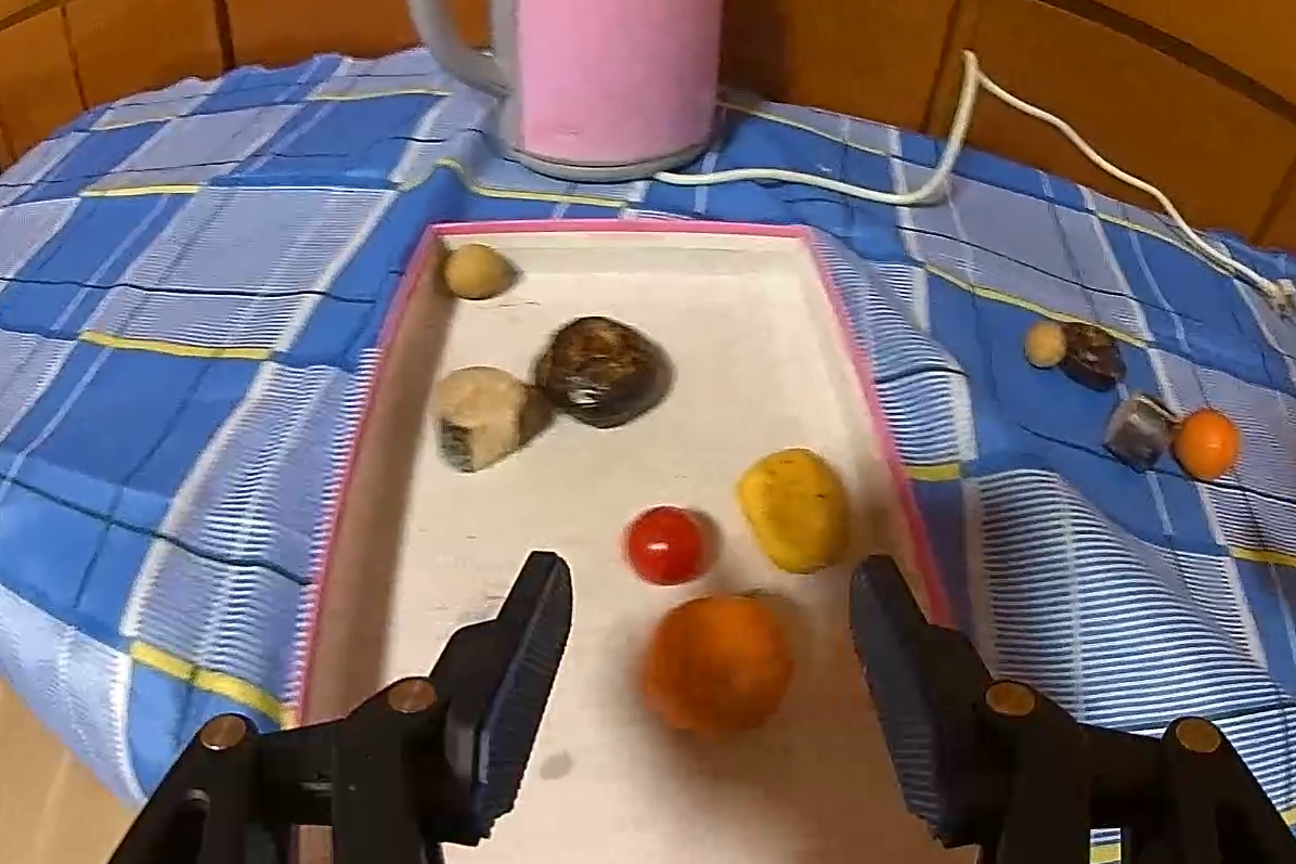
Which direction, right or left in the image, do you nudge the yellow fruit at pixel (795, 510) to move it nearer the dark brown fruit at pixel (600, 371)? left
If a camera held a short fixed distance away must tile images to capture a whole object, which of the red tomato at pixel (665, 544) or the dark brown fruit at pixel (600, 371) would need more tiles? the dark brown fruit
If a camera's view just spans the red tomato at pixel (665, 544), would the dark brown fruit at pixel (600, 371) at that same distance fit inside it too? no
Does a band rising from the image's bottom edge touch the orange fruit at pixel (720, 663) before it touches the yellow fruit at pixel (795, 510)? yes
